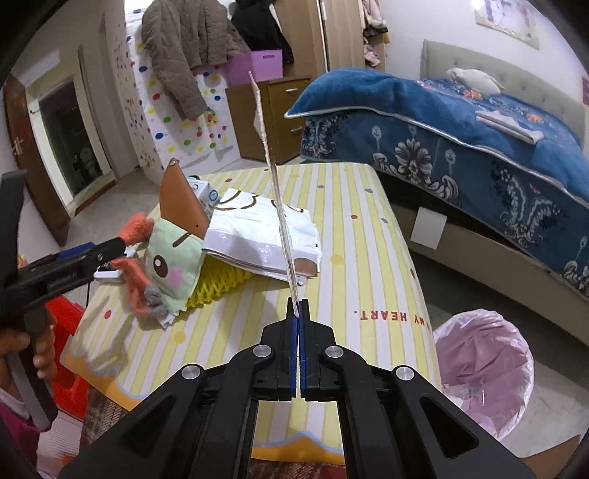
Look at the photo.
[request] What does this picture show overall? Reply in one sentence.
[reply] It shows a bedroom with cloth items on a table with a striped cover, a bed with blue bedding, a lined bin on the floor and black grippers in the foreground.
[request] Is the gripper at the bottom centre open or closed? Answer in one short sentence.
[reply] The gripper is closed.
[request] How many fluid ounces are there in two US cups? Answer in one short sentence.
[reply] Two US cups equal 16 US fluid ounces.
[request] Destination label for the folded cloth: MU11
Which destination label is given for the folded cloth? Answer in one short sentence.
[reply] The destination label is MU11.
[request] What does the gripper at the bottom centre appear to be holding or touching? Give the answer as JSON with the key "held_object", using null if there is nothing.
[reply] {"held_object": "long thin pale strip"}
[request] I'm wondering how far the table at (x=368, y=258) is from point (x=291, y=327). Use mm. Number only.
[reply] 180
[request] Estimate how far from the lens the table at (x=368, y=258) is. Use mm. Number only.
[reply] 252
